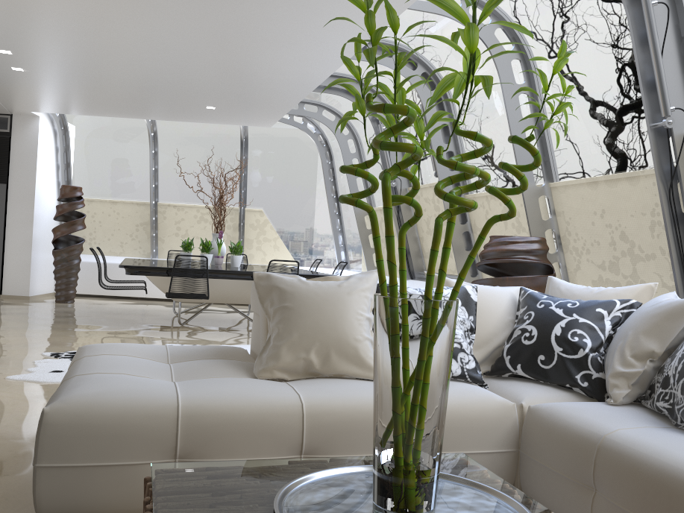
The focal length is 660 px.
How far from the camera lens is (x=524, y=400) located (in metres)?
2.79

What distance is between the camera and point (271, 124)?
32.8ft

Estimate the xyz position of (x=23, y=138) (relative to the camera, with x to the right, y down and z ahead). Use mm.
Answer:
(-5017, -1863, 10355)

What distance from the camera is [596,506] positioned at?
2281mm

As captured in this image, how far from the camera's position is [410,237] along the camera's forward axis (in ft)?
28.2

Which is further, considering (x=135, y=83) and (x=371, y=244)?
(x=371, y=244)

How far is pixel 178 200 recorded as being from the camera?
38.4 ft

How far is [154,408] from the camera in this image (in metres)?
2.34

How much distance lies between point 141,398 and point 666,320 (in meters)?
2.05

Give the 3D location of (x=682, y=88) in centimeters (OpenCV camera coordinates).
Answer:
(212, -105, 413)

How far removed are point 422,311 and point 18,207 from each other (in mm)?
10362

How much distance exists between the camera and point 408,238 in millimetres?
8595

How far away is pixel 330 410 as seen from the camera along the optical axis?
2518 mm

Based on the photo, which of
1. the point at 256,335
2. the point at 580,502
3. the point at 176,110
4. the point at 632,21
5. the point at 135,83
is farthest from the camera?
the point at 176,110

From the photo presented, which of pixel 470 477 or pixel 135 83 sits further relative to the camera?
pixel 135 83

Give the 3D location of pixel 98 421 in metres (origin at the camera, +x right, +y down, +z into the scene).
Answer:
(-0.84, 0.57, 2.26)

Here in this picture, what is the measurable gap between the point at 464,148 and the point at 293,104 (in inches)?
98.9

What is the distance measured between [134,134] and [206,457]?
987cm

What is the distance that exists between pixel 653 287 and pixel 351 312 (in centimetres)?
153

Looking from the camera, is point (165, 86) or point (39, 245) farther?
point (39, 245)

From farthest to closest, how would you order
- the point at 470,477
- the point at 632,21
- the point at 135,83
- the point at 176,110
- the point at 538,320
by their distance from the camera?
the point at 176,110 → the point at 135,83 → the point at 632,21 → the point at 538,320 → the point at 470,477

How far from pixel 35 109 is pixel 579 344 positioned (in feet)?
30.3

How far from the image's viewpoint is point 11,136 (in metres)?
10.3
